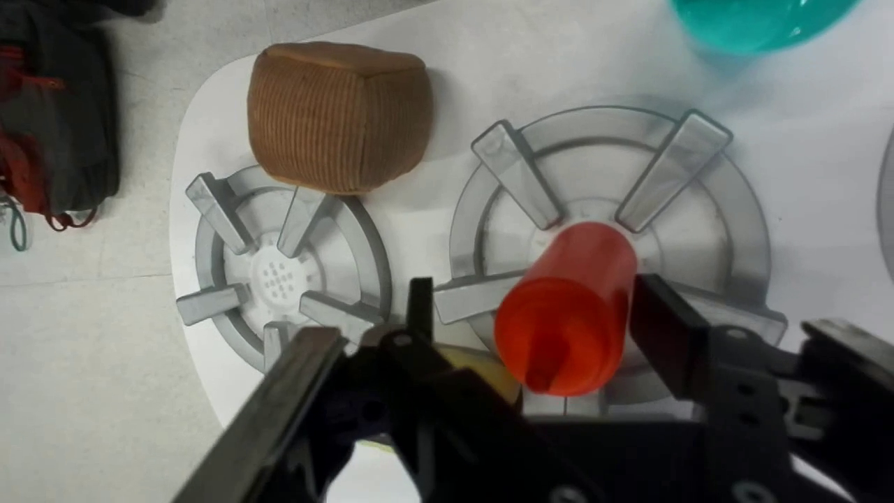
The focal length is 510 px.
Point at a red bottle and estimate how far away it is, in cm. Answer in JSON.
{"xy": [560, 329], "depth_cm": 13.5}
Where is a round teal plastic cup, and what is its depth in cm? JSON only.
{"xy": [743, 26], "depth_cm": 16.1}
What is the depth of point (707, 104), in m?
0.197
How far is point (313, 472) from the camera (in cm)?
9.7
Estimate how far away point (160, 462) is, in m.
1.165
